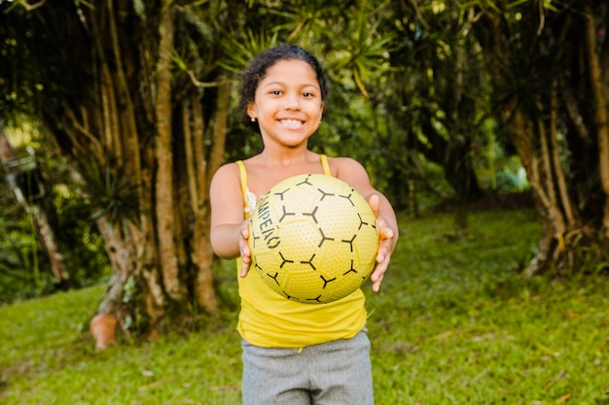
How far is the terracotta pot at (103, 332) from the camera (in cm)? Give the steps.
Endpoints: (102, 314), (102, 349)
Actual size ≈ 31.2 cm
Size in the image = 349 − 314 = 35 px
Focal length ≈ 540 px
Depth = focal length × actual size / size in the image = 540 × 31.2 / 35 = 481.4 cm
